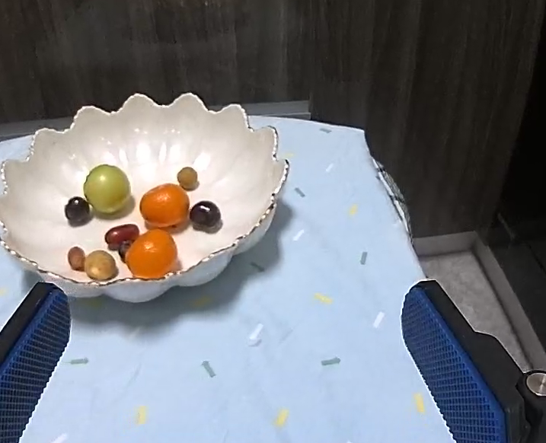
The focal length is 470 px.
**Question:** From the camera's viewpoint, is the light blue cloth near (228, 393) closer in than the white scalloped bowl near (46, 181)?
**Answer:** yes

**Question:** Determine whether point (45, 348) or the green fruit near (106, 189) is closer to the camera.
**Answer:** point (45, 348)

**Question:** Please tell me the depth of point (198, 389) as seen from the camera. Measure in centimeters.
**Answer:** 32.6 centimeters

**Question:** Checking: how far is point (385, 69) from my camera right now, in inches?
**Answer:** 29.0 inches

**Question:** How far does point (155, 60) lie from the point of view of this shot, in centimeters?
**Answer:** 68.7 centimeters

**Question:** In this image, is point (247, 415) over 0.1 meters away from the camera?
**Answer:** yes

